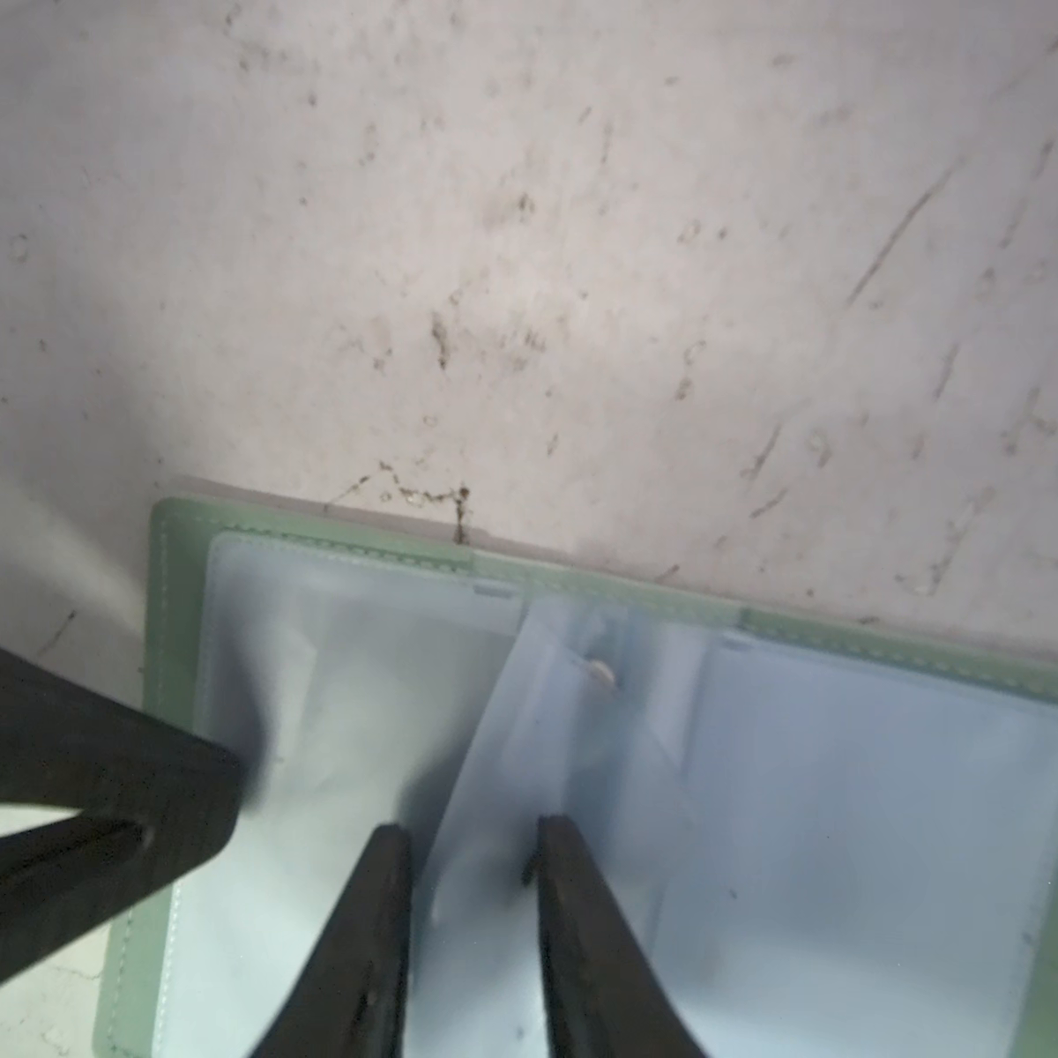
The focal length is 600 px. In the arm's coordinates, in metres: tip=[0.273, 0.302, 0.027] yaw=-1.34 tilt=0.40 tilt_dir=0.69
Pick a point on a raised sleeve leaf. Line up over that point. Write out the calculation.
Raised sleeve leaf: pixel (487, 733)
Spot straight below the gripper: (478, 835)
Offset right in the picture ≈ 0.001 m
Offset up in the picture ≈ 0.016 m
Picture right, in the arm's axes = (cos(yaw), sin(yaw)) = (cos(-1.34), sin(-1.34)) = (0.229, -0.973)
Picture up, in the arm's axes = (-sin(yaw), cos(yaw)) = (0.973, 0.229)
Move = offset right · picture right + offset up · picture up = 0.001 · (0.229, -0.973) + 0.016 · (0.973, 0.229) = (0.016, 0.003) m
Target = tip + move = (0.273, 0.302) + (0.016, 0.003) = (0.289, 0.305) m
Length of the move = √(0.016² + 0.003²) = 0.016 m
Lined up to begin with (within 0.02 m)? 0.016 < 0.02, so yes
